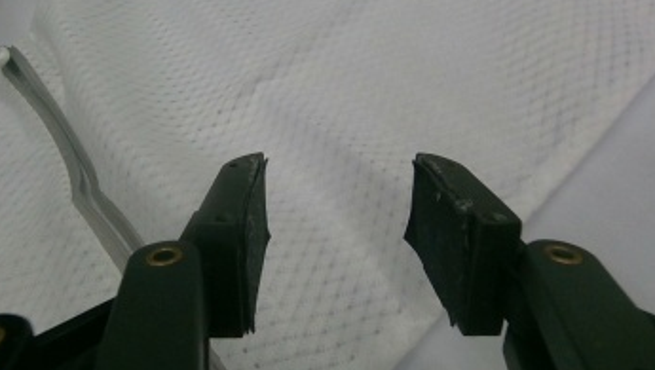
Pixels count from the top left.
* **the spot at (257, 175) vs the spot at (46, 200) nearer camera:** the spot at (257, 175)
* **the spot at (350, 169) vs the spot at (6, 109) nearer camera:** the spot at (350, 169)
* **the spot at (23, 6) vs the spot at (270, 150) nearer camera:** the spot at (270, 150)
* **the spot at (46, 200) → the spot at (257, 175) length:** 6.3 inches
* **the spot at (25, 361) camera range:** 2.1 inches
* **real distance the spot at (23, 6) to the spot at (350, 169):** 10.7 inches
